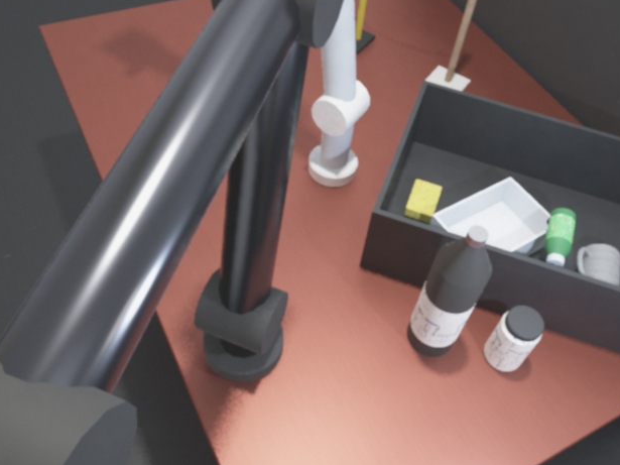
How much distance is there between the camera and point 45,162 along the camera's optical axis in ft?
6.884

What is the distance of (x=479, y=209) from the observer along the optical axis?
1.287 metres

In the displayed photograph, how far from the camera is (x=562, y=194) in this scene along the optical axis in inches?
52.95

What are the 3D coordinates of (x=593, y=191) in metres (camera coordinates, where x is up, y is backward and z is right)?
(0.093, -1.337, 0.640)

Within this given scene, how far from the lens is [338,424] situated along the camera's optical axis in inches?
39.12

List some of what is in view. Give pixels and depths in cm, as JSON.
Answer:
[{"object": "bottle", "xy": [560, 236], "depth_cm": 110.5}, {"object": "sponge", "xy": [422, 202], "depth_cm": 125.7}, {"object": "jar", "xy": [514, 338], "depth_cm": 98.7}]

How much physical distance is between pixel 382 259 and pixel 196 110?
712mm

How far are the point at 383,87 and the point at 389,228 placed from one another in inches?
23.20

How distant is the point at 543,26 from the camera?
1.538m

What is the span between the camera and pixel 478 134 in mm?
1334

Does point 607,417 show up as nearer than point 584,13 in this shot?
Yes

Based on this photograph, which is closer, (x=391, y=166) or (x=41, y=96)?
(x=391, y=166)

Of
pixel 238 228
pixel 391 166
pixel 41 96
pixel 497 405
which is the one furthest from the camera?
pixel 41 96

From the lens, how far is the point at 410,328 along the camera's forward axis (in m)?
1.073

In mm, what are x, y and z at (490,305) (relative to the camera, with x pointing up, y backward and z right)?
(-138, -1136, 344)

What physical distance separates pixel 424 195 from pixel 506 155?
0.237m

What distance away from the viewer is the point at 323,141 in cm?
125.9

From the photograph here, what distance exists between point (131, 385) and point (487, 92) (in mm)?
1221
